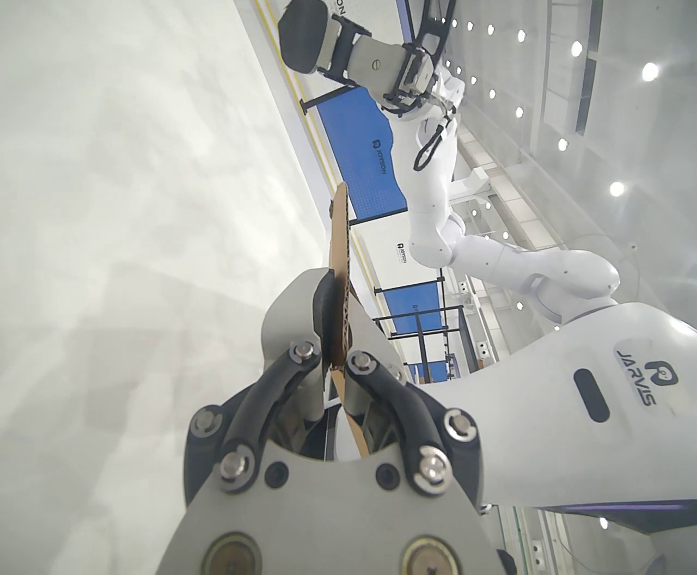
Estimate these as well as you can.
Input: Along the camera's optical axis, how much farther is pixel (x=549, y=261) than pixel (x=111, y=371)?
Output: 32.4 centimetres.
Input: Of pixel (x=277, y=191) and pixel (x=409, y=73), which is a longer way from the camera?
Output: Pixel (x=277, y=191).
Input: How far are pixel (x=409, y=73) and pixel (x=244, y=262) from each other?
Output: 26.7 centimetres.
